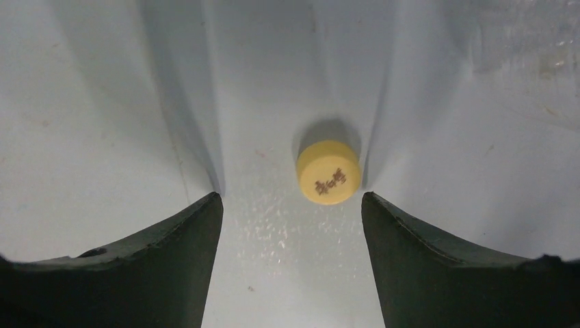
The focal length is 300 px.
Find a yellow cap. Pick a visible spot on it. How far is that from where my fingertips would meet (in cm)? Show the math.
Where the fingertips would meet: at (290, 199), depth ~ 14.9 cm
Yellow cap: at (328, 171), depth ~ 13.4 cm
Ahead = object depth - fingertip depth = 13.4 - 14.9 = -1.5 cm
Right of the fingertips ~ 1.7 cm
Down from the fingertips ~ -1.5 cm
Straight-line distance = sqrt(ahead**2 + right**2 + down**2) = sqrt((-1.5)**2 + 1.7**2 + (-1.5)**2) = 2.7 cm
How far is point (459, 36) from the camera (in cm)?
11.5
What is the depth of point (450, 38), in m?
0.12
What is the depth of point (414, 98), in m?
0.13
